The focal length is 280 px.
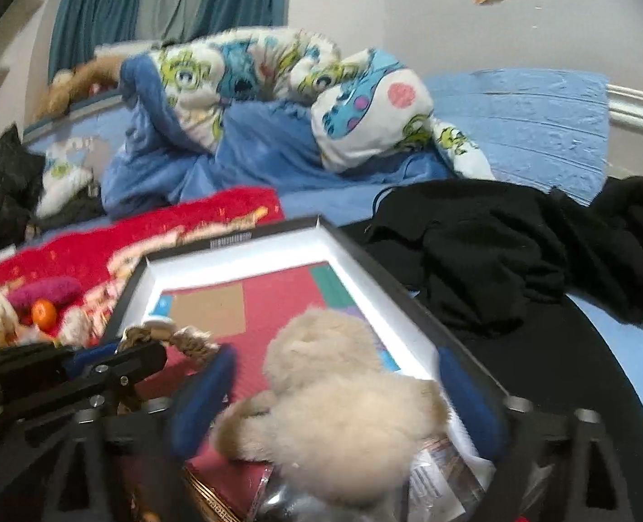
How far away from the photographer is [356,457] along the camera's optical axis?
66 millimetres

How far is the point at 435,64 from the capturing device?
77.0cm

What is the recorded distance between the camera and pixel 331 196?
62.1 cm

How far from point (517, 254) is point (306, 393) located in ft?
0.645

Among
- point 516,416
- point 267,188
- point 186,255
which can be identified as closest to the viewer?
point 516,416

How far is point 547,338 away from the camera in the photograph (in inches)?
6.35

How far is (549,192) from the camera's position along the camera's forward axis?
0.222m

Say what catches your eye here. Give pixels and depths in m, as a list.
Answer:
- fluffy cream scrunchie (337, 415): 0.075 m
- box lid (228, 252): 0.291 m

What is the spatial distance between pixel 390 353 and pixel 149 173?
0.794 metres

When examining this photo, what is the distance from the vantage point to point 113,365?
101 millimetres

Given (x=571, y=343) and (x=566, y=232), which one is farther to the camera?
(x=566, y=232)

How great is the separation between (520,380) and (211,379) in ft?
0.586

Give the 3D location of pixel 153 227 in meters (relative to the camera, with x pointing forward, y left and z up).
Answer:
(0.490, 0.341, 0.070)

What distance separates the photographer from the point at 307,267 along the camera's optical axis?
0.274 m

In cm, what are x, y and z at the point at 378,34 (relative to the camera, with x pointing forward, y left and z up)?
(100.9, -25.8, 110.7)

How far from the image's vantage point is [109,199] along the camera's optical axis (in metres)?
0.605

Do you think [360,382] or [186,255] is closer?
[360,382]

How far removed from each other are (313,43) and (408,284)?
1.062 m
